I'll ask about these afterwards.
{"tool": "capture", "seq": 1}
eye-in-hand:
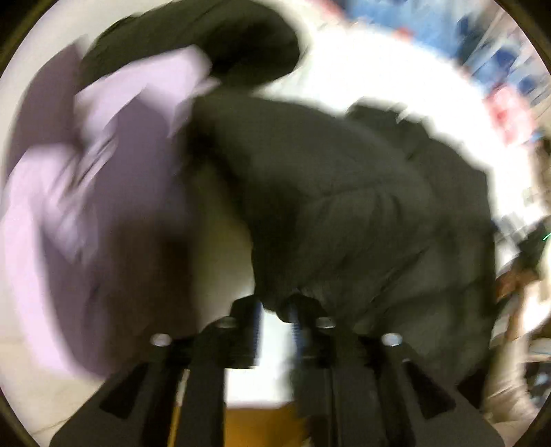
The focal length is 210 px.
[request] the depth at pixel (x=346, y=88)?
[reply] 44.0 cm
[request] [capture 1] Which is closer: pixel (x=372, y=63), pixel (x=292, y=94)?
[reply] pixel (x=292, y=94)
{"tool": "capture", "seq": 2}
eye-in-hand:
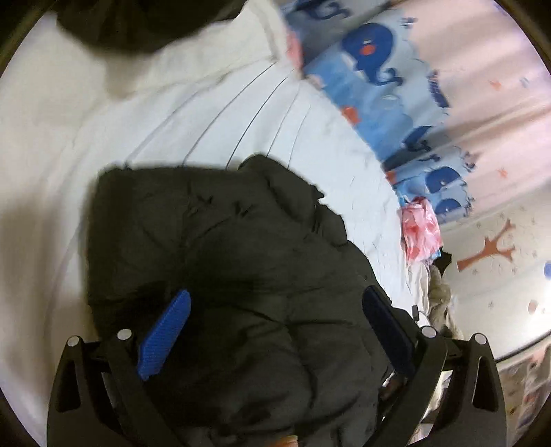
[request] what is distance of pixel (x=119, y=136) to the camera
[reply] 13.8 cm
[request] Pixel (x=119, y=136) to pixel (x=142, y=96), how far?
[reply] 7.1 cm
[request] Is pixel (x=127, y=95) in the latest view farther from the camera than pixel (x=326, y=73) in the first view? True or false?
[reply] false
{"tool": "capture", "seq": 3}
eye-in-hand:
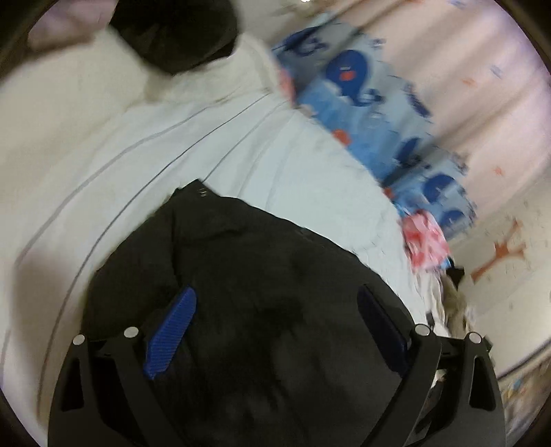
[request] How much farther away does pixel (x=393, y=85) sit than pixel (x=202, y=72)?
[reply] 33.3 cm
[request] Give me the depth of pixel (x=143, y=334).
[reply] 6.6 cm
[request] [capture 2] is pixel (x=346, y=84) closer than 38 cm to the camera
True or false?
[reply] false
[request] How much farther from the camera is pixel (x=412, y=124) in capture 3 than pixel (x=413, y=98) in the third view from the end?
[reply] 38.7 cm
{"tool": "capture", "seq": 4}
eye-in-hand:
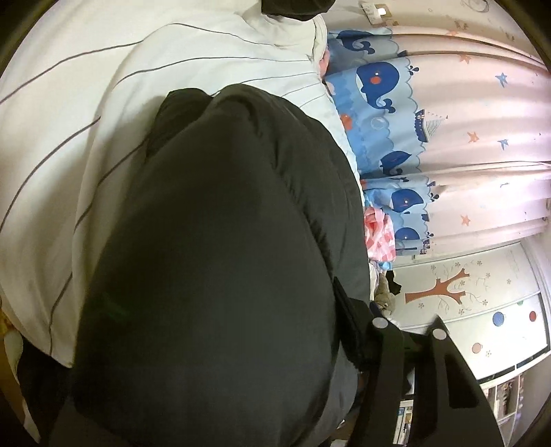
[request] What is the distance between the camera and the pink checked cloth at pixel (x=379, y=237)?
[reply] 106.3 cm
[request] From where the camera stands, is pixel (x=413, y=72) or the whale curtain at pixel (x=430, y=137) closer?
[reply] pixel (x=413, y=72)
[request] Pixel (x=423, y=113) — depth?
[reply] 84.8 cm
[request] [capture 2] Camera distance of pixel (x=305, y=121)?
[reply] 51.5 cm
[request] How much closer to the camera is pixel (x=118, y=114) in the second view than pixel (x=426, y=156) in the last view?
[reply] 88.7 cm
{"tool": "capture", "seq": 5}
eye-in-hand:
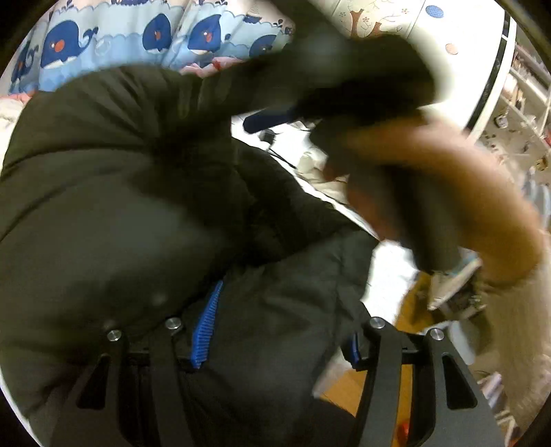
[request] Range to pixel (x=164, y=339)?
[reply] 7.1 cm
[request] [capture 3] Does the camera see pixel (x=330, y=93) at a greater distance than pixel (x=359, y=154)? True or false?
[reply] false
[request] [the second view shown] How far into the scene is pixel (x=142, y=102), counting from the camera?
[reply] 16.7 cm
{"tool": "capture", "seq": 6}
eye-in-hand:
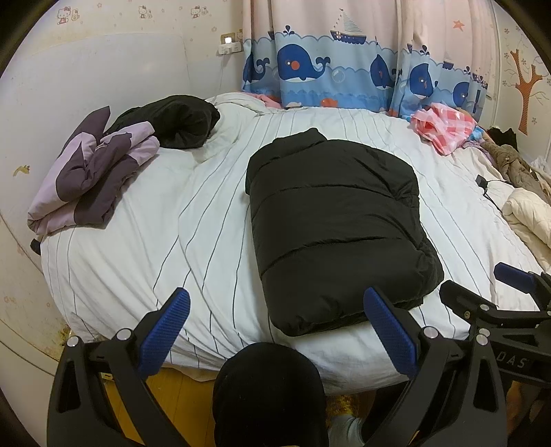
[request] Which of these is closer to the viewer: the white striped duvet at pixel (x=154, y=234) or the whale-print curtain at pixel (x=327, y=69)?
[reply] the white striped duvet
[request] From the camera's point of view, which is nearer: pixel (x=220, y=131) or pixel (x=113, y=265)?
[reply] pixel (x=113, y=265)
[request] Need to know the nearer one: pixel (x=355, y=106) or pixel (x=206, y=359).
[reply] pixel (x=206, y=359)
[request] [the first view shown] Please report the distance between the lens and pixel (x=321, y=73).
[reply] 44.2 cm
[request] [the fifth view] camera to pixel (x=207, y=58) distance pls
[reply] 75.5 cm
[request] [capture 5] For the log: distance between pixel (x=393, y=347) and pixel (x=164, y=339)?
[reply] 9.2 cm
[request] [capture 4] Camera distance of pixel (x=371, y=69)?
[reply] 76.5 cm
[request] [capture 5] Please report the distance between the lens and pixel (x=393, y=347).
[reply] 6.6 cm
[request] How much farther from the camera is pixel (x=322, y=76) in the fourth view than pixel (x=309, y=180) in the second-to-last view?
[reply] 34.8 cm
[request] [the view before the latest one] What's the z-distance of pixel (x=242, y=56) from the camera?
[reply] 88.9 cm
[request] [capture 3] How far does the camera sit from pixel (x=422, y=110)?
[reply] 77.2 cm
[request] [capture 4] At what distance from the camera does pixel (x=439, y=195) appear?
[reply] 103.4 cm
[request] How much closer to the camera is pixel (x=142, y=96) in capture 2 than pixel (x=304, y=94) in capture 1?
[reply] 25.1 cm
